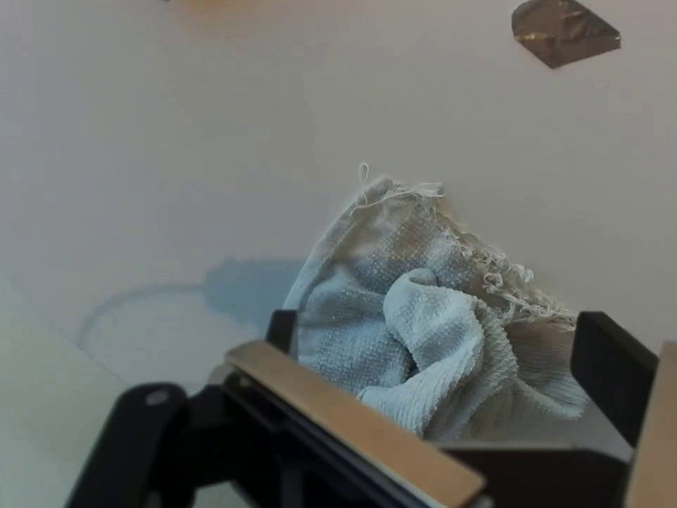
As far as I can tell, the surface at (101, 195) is 44.0 centimetres from the camera.
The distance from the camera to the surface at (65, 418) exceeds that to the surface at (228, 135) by 24.8 centimetres.
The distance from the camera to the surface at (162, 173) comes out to 42.4 centimetres.
